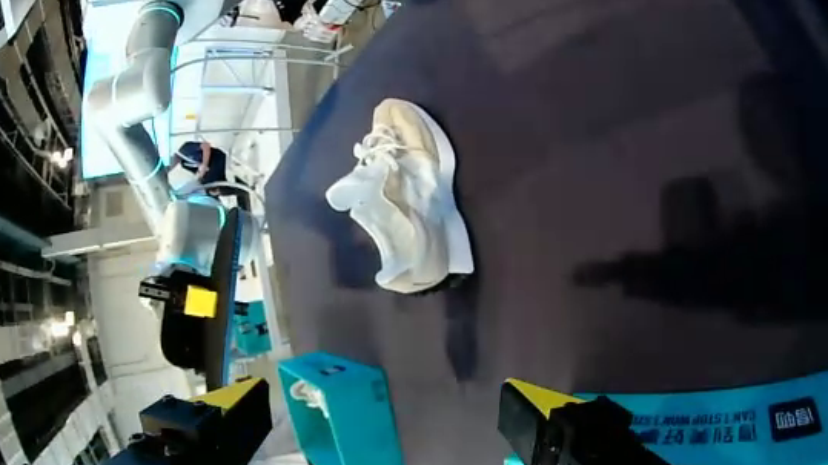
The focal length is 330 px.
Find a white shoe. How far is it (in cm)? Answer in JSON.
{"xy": [397, 192], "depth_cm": 37.6}
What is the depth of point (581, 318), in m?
0.298
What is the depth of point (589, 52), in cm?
23.5
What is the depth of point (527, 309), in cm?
35.7
